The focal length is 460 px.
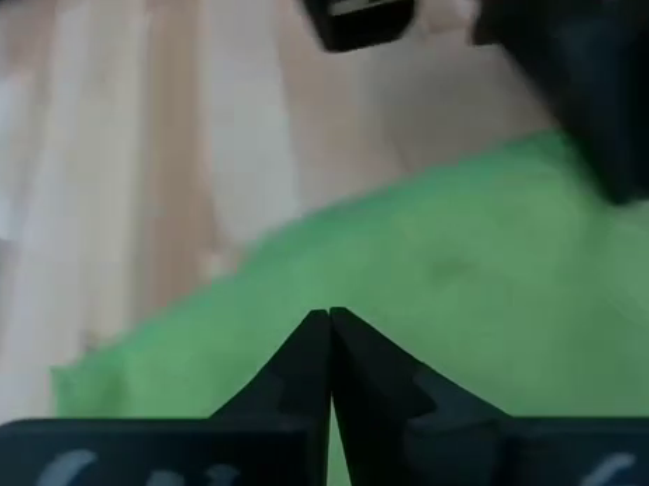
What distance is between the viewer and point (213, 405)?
157 mm

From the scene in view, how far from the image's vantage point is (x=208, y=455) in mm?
34

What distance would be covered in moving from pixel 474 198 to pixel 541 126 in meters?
0.039

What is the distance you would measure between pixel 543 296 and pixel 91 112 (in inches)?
9.83

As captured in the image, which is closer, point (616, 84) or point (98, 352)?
point (616, 84)

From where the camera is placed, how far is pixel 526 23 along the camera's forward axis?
0.509ft

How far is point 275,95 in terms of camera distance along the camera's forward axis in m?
0.221

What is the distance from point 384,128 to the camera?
0.642ft

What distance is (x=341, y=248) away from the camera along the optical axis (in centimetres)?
17.3

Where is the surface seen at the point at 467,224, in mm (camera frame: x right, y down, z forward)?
(50, -6, 164)

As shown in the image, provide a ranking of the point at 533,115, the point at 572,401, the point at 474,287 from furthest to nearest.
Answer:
the point at 533,115, the point at 474,287, the point at 572,401

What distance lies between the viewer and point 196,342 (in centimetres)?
17.1

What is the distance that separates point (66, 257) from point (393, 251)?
0.156 meters

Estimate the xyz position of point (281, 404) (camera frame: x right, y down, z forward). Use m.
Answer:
(-0.006, 0.022, 0.061)

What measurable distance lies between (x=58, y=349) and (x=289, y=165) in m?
0.130

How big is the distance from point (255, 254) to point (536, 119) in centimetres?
11.9

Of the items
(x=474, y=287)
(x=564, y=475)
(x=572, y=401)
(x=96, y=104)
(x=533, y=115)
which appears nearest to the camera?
(x=564, y=475)

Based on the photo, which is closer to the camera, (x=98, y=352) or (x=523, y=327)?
(x=523, y=327)

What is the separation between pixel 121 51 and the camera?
275mm

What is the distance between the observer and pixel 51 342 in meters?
0.190

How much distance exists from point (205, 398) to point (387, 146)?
12.2 centimetres

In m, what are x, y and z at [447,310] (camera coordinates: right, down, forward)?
(0.040, 0.022, 0.153)
